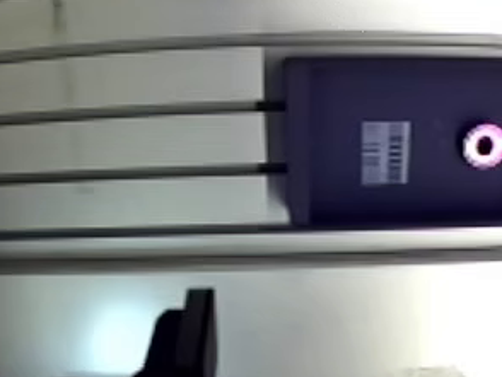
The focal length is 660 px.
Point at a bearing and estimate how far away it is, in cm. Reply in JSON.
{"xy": [484, 145], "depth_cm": 48.6}
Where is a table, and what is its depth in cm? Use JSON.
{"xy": [106, 84], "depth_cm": 47.4}
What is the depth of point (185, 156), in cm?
49.9
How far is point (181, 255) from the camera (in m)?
0.534
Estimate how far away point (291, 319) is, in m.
0.552
